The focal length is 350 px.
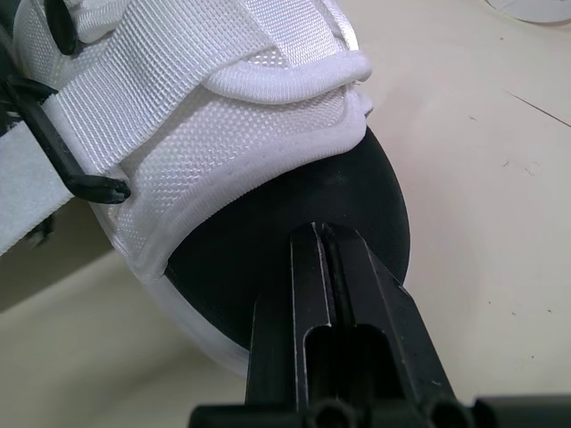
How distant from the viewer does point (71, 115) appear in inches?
3.04

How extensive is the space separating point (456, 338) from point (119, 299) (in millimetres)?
96

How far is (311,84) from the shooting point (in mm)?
85

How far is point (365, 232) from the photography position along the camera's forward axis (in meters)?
0.099

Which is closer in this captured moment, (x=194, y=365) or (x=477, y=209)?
(x=194, y=365)

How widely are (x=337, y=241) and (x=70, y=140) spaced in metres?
0.064

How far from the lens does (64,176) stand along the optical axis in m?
0.073

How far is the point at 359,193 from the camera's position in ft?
0.339

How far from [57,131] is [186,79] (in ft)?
0.102

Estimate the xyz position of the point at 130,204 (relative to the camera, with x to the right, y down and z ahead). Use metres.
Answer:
(-0.038, -0.003, 0.085)

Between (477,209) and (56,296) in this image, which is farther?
(477,209)

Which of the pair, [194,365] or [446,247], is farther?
[446,247]

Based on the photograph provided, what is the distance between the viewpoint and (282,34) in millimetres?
83

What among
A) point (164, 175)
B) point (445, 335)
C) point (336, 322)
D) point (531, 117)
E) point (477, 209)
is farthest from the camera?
point (531, 117)

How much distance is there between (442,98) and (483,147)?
34mm

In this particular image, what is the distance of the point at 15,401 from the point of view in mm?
80

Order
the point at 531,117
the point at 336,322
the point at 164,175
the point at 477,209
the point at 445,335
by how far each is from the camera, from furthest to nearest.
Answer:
1. the point at 531,117
2. the point at 477,209
3. the point at 445,335
4. the point at 164,175
5. the point at 336,322

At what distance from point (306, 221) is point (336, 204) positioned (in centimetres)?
1.1

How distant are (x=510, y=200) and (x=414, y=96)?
2.59 inches

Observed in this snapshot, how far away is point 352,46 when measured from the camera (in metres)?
0.102

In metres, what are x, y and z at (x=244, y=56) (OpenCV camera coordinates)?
(-0.010, -0.036, 0.078)

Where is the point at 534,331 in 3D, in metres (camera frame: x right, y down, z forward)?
(0.076, 0.036, 0.107)

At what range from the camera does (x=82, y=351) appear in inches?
3.43
